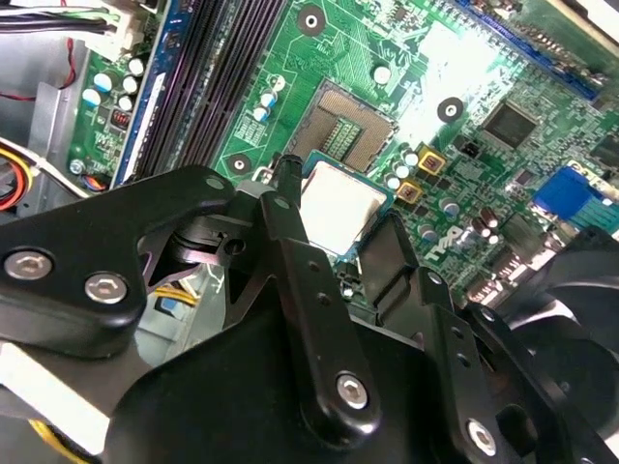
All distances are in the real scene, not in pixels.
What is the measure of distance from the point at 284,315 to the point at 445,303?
0.183 ft

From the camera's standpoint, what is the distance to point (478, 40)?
16.3 centimetres

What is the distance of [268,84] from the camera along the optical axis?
17.6 cm

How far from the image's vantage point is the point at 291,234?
9.9 centimetres

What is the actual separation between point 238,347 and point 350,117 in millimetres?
139

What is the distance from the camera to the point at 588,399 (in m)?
0.12

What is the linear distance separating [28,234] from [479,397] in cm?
9.0

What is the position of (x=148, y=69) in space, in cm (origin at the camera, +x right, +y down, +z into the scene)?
(-6.0, -6.0, 14.2)

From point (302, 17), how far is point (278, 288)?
0.13 m

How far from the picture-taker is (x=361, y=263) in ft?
0.51

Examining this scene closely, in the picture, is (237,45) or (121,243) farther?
(237,45)

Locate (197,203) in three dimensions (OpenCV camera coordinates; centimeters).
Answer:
(-2.8, -0.7, 9.6)

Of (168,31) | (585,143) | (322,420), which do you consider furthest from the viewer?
(585,143)

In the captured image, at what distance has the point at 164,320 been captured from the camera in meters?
0.27

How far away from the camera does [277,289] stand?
86 millimetres

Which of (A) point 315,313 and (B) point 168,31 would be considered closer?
(A) point 315,313

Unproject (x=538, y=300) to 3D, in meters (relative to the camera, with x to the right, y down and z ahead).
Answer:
(0.102, 0.031, 0.168)

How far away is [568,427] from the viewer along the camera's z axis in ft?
0.29

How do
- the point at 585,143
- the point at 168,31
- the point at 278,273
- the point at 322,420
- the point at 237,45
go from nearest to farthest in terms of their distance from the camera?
the point at 322,420, the point at 278,273, the point at 168,31, the point at 237,45, the point at 585,143

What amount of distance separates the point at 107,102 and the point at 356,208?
128mm

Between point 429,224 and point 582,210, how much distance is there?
7.0cm

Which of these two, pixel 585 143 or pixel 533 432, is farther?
pixel 585 143

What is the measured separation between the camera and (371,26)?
16.2 cm
